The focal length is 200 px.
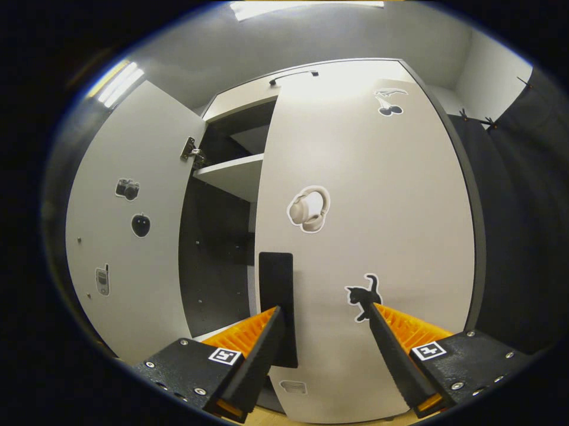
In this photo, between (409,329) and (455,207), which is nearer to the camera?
(409,329)

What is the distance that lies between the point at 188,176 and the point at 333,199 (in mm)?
337

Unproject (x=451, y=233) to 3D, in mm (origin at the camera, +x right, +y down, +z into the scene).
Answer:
(182, 25, 147)

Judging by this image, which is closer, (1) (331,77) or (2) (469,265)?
(2) (469,265)

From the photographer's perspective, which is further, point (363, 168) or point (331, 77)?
point (331, 77)

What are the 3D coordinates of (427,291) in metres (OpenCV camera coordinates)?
(0.147, 0.097, 0.142)

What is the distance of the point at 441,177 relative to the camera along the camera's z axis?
16.5cm

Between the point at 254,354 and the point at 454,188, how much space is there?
0.869 feet

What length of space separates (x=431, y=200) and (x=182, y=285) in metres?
0.473

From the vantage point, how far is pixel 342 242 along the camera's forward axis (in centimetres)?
19.4

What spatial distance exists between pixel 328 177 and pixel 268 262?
5.17 inches

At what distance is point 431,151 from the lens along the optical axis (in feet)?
0.581

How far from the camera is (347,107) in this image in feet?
0.791

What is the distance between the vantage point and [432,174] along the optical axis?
17.0cm

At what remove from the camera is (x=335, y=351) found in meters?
0.162

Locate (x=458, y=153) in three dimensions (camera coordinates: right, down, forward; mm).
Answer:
(223, -95, 159)

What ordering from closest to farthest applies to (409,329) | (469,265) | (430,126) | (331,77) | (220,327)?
1. (409,329)
2. (469,265)
3. (430,126)
4. (331,77)
5. (220,327)

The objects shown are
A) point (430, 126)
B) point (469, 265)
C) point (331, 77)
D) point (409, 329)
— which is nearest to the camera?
point (409, 329)

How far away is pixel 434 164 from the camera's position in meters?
0.172

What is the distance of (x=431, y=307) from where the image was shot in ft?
0.439

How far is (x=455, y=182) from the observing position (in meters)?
0.156

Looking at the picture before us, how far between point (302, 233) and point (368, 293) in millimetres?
107

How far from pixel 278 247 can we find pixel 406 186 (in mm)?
171
